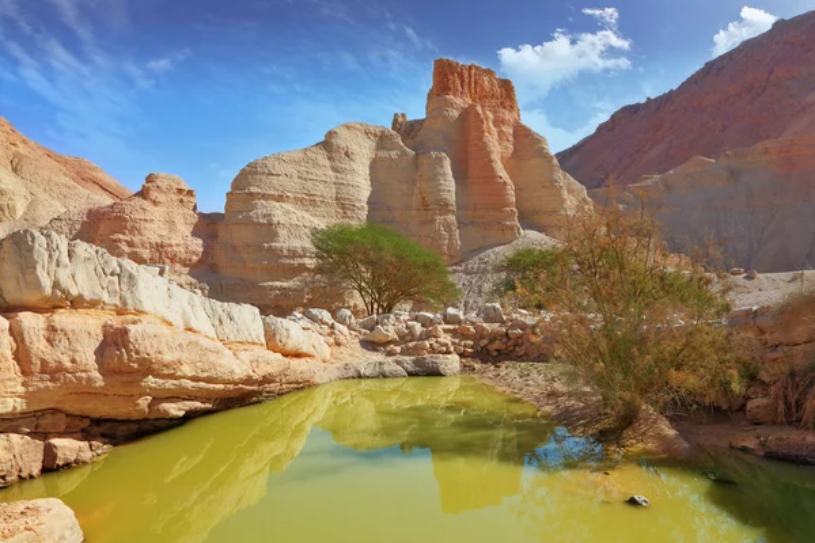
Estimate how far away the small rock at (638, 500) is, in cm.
462.7
